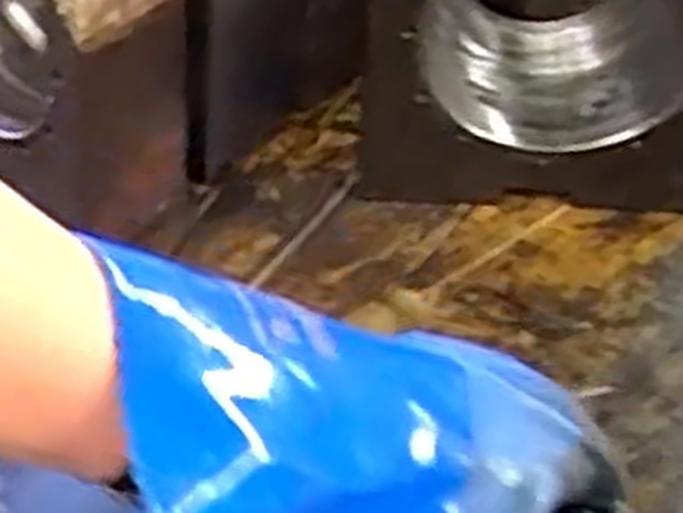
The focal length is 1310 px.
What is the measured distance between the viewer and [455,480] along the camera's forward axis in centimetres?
37.6

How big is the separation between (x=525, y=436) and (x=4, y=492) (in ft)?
0.502

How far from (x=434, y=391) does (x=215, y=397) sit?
0.259 feet

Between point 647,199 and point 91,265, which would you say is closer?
point 91,265

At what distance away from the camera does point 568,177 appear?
2.750 ft

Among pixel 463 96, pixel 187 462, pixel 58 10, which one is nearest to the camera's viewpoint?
pixel 187 462

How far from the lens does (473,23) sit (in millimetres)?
859

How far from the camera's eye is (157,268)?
0.352m

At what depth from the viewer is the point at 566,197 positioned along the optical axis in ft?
2.785

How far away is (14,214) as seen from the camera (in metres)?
0.327

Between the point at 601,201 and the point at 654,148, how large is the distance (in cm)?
5.2

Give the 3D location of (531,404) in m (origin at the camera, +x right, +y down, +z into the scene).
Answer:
(0.058, 0.045, 0.402)

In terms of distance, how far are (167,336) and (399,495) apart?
0.080 m

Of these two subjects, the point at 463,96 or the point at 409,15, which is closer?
the point at 409,15

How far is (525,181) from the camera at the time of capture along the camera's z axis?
0.845 m

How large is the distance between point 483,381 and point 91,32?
38.4cm

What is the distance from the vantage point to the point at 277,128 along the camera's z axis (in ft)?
2.953

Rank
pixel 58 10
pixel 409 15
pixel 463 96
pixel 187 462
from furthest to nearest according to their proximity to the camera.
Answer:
pixel 463 96 > pixel 409 15 > pixel 58 10 > pixel 187 462

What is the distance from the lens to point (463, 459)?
15.00 inches

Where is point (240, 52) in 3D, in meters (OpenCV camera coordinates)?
(-0.063, -0.128, 0.815)

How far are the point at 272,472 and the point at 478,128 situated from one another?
1.717ft

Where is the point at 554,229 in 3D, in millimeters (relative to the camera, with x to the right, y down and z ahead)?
(135, -17, 842)

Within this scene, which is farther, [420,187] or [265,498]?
[420,187]
